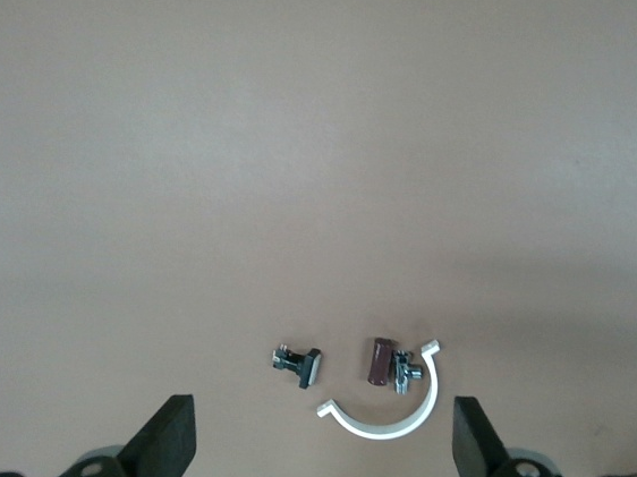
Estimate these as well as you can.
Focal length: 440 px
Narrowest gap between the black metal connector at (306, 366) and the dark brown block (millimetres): 70
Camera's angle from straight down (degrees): 9
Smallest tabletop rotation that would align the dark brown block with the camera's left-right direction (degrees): 82
